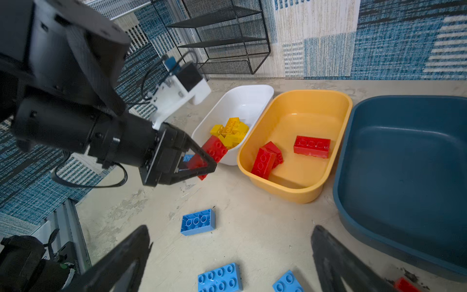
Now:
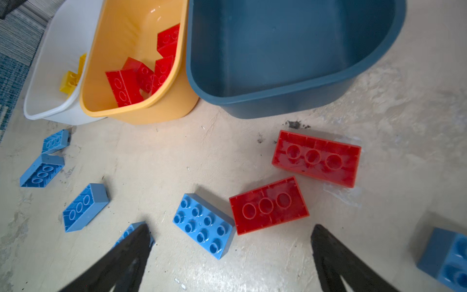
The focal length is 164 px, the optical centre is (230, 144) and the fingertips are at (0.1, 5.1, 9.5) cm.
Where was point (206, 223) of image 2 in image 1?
out of view
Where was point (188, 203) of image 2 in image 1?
[292, 280]
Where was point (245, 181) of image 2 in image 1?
out of view
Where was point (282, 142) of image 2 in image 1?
[399, 288]
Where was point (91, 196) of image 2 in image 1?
[209, 219]
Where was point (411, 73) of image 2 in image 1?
out of view
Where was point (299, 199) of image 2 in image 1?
out of view
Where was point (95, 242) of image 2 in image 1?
[191, 253]
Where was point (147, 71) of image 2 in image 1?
[280, 157]
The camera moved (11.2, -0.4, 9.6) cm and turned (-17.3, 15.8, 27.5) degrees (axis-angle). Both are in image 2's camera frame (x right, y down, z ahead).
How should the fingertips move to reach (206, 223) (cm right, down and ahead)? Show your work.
In image 1: out of view, so can't triangulate
Depth by eye ≈ 16.5 cm
Right of the camera ≈ -2.4 cm
Down from the camera ≈ 7.3 cm
From the fingertips = (right, down, depth) - fingertips = (-2.4, 7.3, 16.5) - (0.1, 5.1, 9.5) = (-2.5, 2.2, 7.0) cm
Would closing now pinch that exact spot? no
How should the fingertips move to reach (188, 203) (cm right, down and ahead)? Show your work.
In image 1: (292, 280)
Lens distortion: small
Without the rotation = (292, 280) rotated by (17.3, -15.8, -27.5) degrees = (273, 182)
Parallax in x = 273 - 188 = 85 px
Pixels from centre = 273 - 230 = 43 px
Depth = (focal length · move right - pixels from centre · move ahead) / parallax = (164 · 11.2 - 43 · 9.6) / 85 = (1836.8 - 412.8) / 85 = 1424 / 85 = 16.8 cm
Right of the camera ≈ -4.3 cm
Down from the camera ≈ 5.6 cm
From the fingertips = (right, down, depth) - fingertips = (-4.3, 5.6, 16.8) - (0.1, 5.1, 9.5) = (-4.4, 0.5, 7.3) cm
Would closing now pinch that exact spot? no
